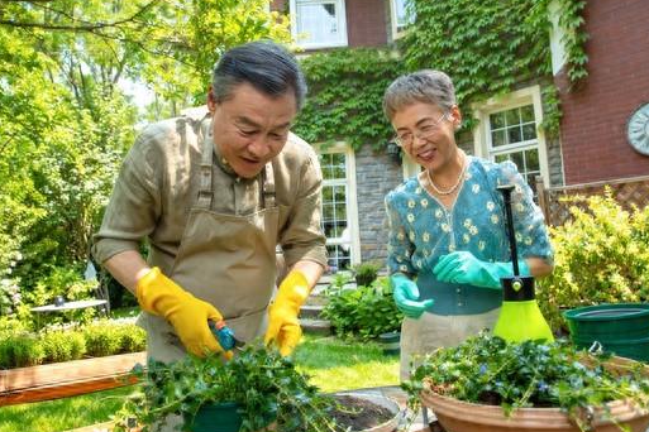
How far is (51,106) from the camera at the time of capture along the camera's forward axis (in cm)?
496

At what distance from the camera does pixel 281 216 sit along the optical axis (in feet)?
5.98

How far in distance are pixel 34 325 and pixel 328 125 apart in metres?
5.65

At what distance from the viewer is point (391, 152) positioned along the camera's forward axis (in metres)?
9.46

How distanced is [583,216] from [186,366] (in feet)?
12.9

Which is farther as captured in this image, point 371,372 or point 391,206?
point 371,372

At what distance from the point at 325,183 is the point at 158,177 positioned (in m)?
8.35

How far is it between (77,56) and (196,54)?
1418 cm

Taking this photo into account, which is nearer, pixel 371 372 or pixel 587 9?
pixel 371 372

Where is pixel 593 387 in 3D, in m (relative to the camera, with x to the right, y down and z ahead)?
(0.41, 0.26, 0.80)

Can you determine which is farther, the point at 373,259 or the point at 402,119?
the point at 373,259

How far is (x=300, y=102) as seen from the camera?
1551mm

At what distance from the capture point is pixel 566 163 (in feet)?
24.1

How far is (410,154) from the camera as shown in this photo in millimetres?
1812

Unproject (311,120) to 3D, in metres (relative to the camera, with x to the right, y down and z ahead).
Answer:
(-0.23, -1.76, 9.66)

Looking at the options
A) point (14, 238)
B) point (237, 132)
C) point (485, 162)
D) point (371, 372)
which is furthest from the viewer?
point (14, 238)

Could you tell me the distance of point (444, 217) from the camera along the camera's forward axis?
5.77ft

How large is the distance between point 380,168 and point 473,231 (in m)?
7.92

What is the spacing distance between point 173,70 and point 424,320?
3.62 meters

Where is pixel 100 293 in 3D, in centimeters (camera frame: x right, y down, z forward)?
(-434, 151, 1016)

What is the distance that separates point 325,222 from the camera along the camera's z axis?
997 centimetres

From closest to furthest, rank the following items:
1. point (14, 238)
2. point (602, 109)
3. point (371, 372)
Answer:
point (371, 372)
point (602, 109)
point (14, 238)

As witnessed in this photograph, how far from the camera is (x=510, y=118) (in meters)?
8.21
